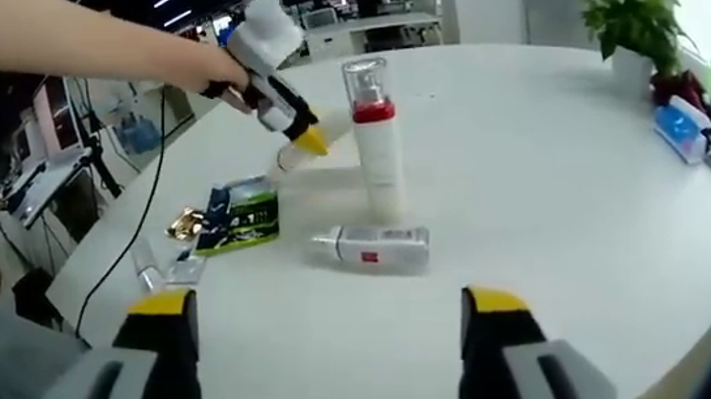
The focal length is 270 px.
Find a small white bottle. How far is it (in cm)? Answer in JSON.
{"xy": [367, 88], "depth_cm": 22.0}
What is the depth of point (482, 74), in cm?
60.2
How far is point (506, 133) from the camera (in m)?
0.37
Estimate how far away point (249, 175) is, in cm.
44.1
